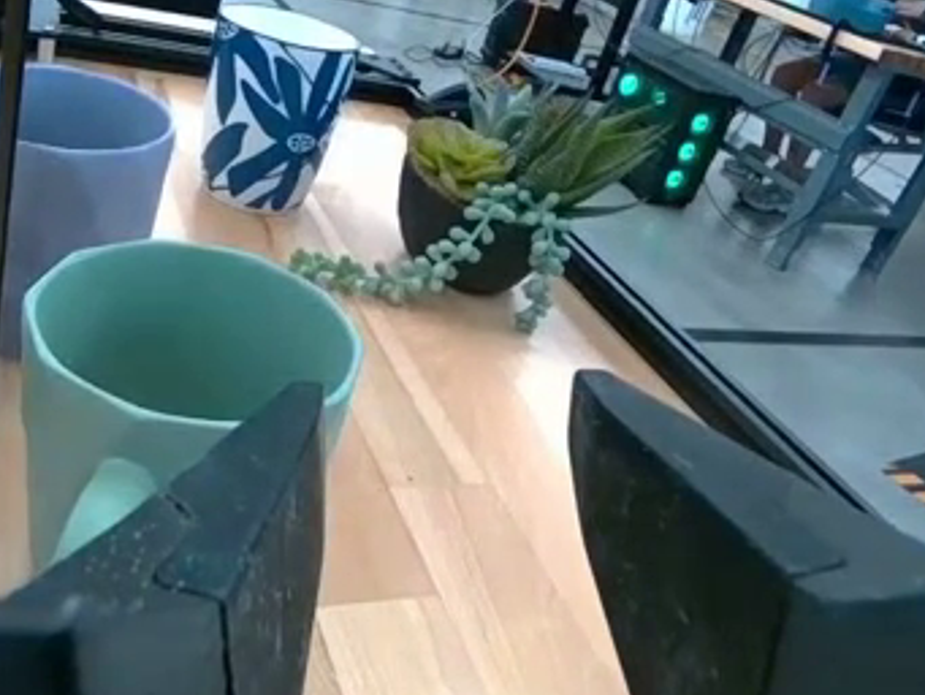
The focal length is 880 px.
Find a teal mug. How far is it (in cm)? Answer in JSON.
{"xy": [188, 384], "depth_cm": 27.4}
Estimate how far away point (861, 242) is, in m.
3.97
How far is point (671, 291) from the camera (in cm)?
292.0
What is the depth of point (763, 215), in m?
3.93
